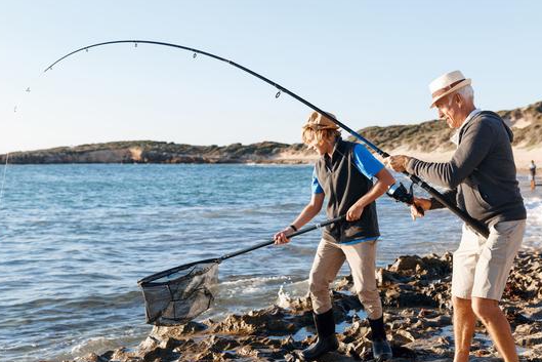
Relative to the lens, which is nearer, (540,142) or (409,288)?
(409,288)

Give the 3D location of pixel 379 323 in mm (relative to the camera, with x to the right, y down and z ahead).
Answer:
(868, 1138, 5266)

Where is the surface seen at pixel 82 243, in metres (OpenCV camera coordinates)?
(-4.89, 1.62, 17.26)

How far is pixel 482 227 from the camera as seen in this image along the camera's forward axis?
412cm

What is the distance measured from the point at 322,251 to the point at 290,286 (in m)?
4.82

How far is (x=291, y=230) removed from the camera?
18.4 ft

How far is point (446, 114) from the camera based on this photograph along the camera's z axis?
168 inches

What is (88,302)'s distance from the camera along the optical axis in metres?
9.59

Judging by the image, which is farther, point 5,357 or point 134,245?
point 134,245

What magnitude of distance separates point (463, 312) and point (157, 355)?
2983 mm

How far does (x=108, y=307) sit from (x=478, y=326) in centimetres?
526

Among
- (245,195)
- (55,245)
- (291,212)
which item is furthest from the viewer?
(245,195)

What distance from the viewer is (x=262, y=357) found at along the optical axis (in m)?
5.76

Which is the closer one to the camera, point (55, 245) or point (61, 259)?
point (61, 259)

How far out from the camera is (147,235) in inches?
741

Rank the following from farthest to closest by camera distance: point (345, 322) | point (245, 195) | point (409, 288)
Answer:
point (245, 195)
point (409, 288)
point (345, 322)

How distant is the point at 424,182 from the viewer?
455cm

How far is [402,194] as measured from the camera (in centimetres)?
491

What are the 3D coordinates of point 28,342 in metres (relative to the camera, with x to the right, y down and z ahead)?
(-2.84, 1.89, 7.81)

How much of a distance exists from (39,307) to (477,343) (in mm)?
6339

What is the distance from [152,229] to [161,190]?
3075 cm

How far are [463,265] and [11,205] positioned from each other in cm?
3472

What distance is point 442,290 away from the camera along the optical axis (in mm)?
8057
